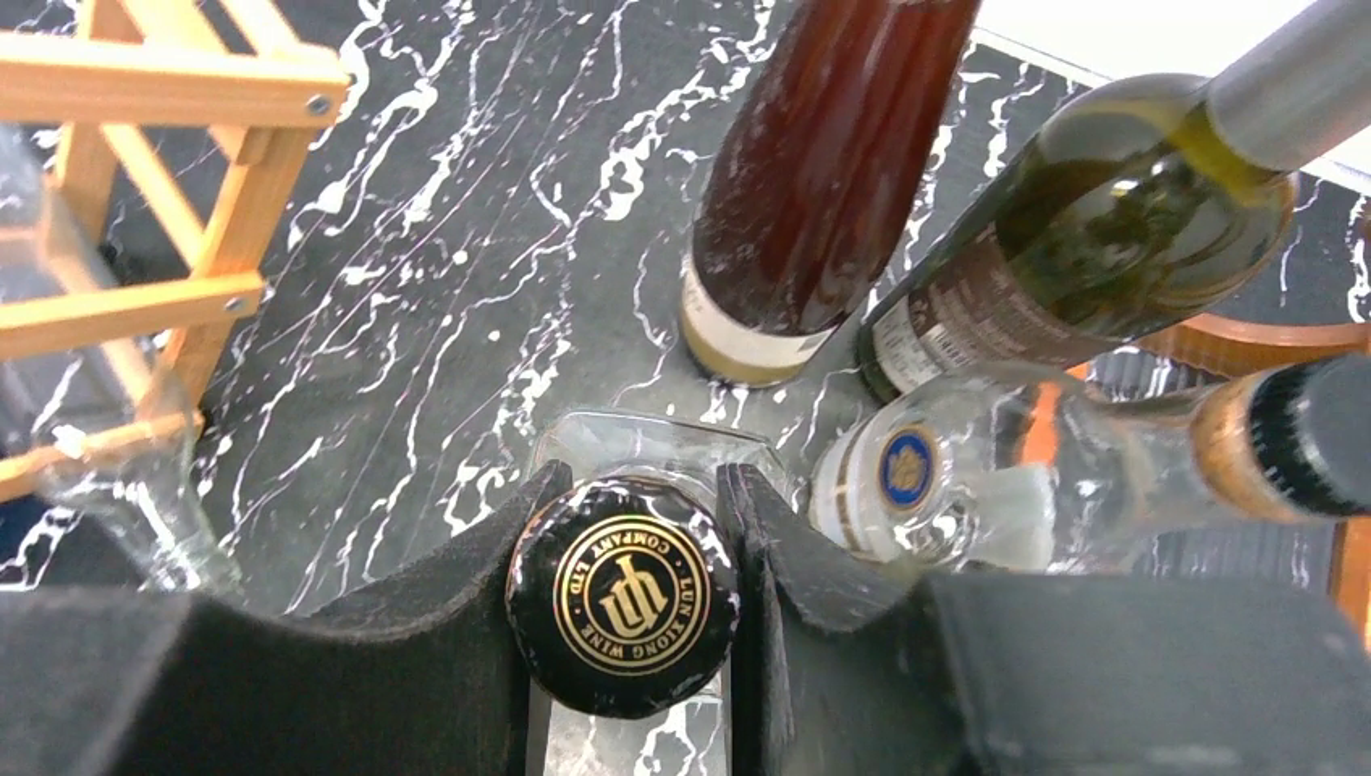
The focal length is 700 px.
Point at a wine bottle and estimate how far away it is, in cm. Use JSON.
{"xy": [1130, 219], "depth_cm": 18.3}
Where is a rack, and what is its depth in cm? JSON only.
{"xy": [144, 71], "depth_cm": 18.2}
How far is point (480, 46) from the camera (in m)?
0.409
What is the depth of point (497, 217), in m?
0.388
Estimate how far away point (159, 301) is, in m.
0.257
